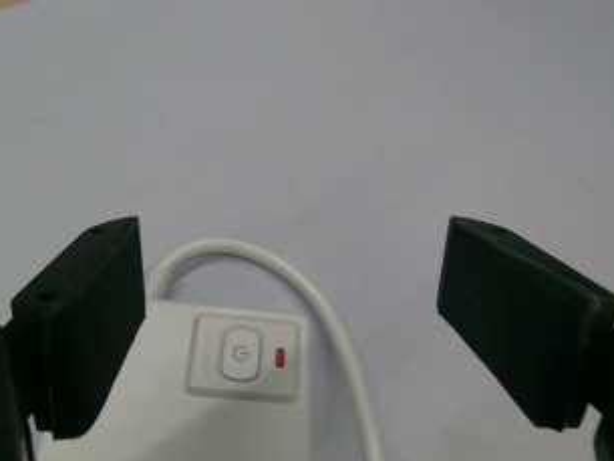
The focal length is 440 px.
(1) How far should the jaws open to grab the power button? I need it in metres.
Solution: 0.013 metres
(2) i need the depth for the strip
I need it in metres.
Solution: 0.145 metres
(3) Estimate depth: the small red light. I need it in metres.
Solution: 0.152 metres
